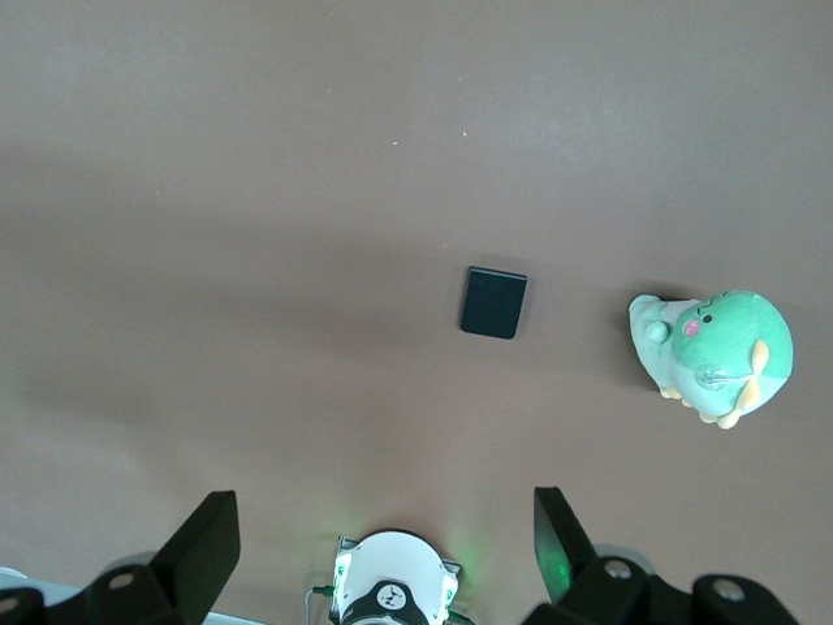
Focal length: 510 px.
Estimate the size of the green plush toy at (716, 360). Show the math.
Real span ≈ 15.6 cm
Edge pixels: (643, 363), (791, 357)
Span in pixels = √((791 − 643)² + (363 − 357)²) = 148 px
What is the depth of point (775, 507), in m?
0.679
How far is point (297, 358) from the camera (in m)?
0.693
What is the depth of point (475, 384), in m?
0.677
